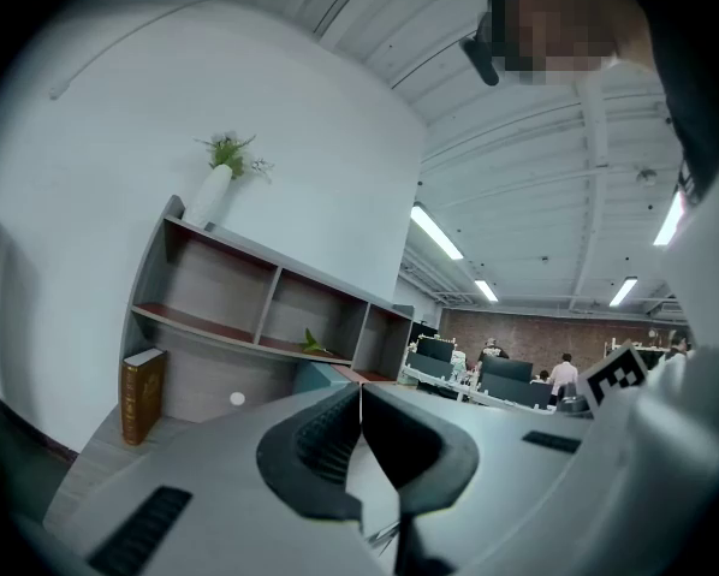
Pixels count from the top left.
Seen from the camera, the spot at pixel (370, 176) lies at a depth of 80 cm.
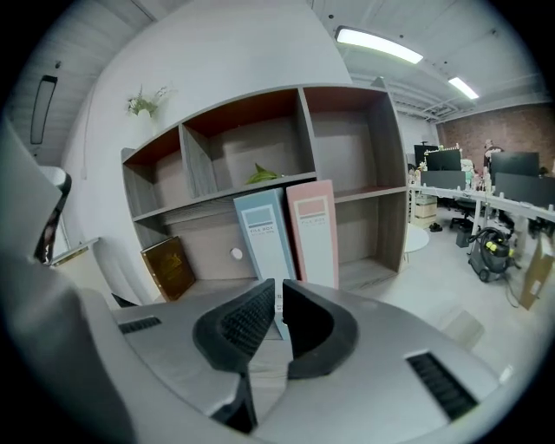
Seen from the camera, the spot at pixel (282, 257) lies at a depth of 18 cm.
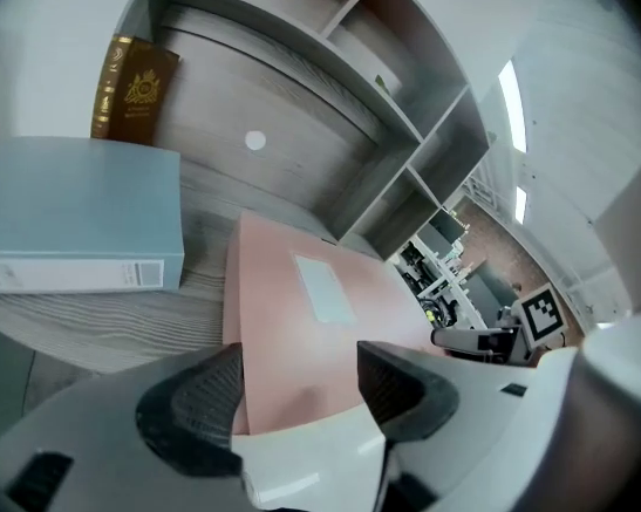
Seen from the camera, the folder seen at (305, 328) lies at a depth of 12 cm.
